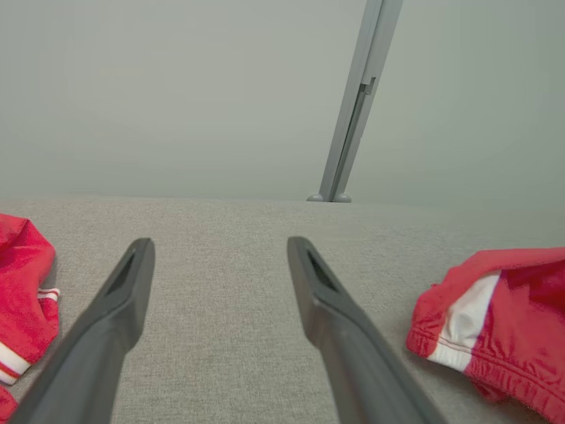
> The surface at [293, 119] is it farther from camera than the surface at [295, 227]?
yep
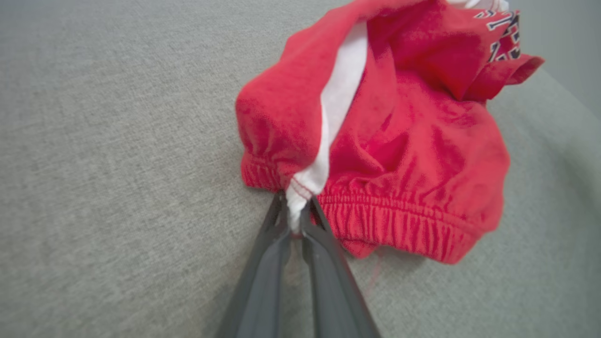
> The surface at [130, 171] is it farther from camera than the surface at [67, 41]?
nope
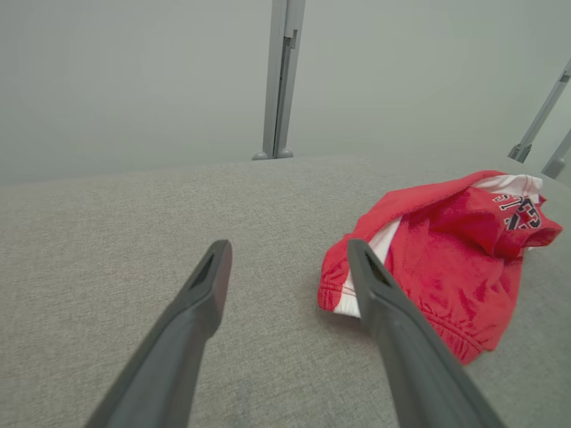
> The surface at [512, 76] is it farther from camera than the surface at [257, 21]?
yep
